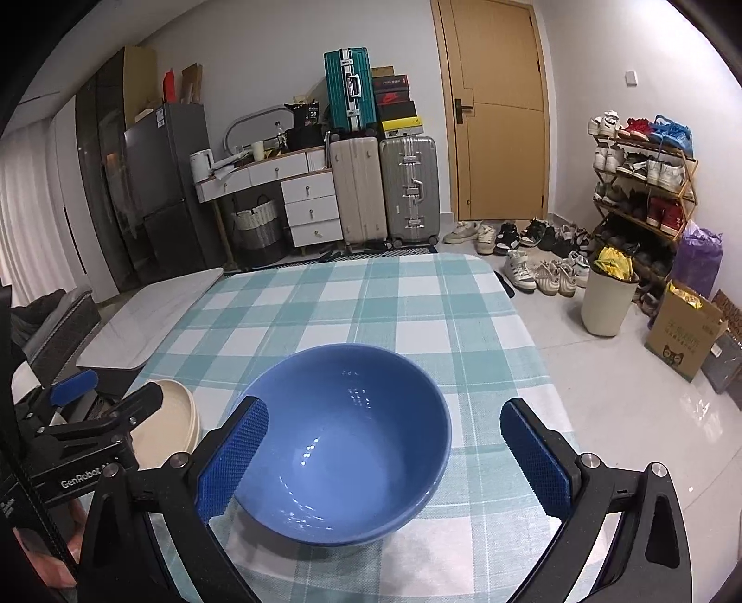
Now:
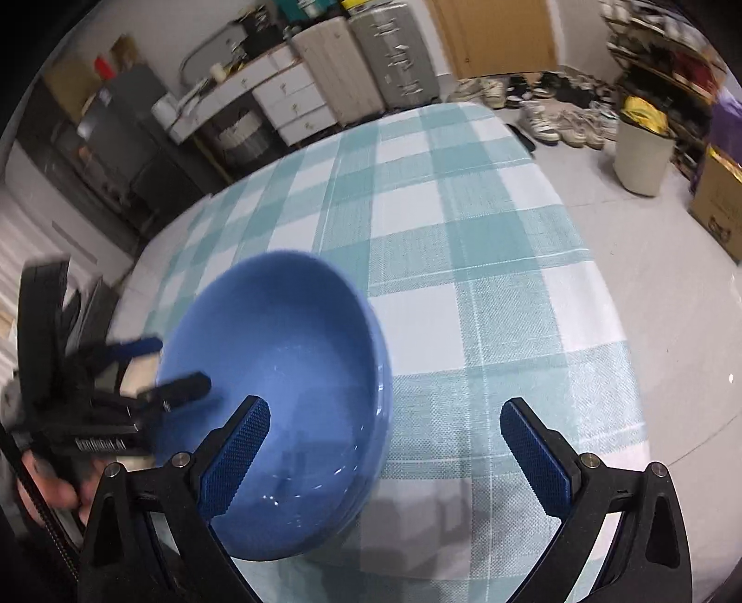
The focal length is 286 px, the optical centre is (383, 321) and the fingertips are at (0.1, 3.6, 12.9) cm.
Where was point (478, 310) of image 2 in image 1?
[473, 411]
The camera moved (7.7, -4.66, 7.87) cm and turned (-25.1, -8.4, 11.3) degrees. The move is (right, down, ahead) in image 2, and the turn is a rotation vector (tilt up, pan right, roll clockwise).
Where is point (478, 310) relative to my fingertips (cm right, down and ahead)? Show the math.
In image 1: (473, 411)
Lens distortion: too large to triangulate
Depth: about 21.1 cm
Right of the camera: about 7.3 cm
Down from the camera: about -0.9 cm
Offset = (right, down, depth) - fingertips = (7.3, -0.9, 21.1) - (0.1, 3.6, 12.9) = (7.2, -4.5, 8.2) cm
Is that point where the fingertips would close? no
